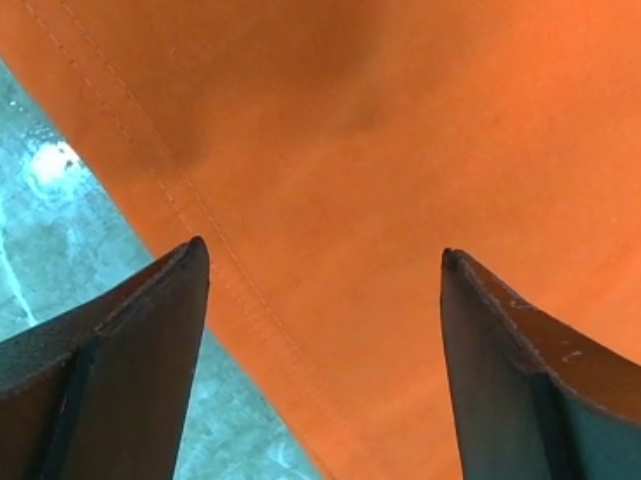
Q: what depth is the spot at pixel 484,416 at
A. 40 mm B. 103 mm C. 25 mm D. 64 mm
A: B
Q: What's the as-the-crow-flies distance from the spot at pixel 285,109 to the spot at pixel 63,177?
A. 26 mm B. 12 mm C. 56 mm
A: C
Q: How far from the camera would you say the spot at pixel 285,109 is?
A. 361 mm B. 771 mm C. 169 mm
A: C
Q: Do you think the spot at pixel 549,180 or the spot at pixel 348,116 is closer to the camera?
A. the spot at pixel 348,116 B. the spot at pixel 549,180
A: A
